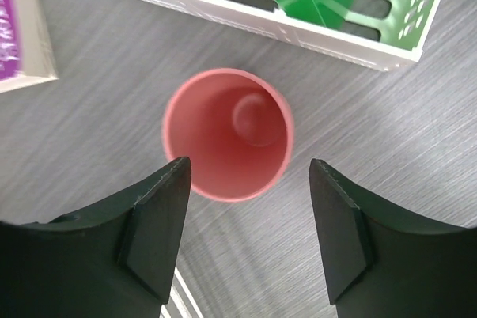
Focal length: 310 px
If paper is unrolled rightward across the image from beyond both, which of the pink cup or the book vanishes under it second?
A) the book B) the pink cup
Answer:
B) the pink cup
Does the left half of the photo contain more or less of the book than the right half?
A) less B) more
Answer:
B) more
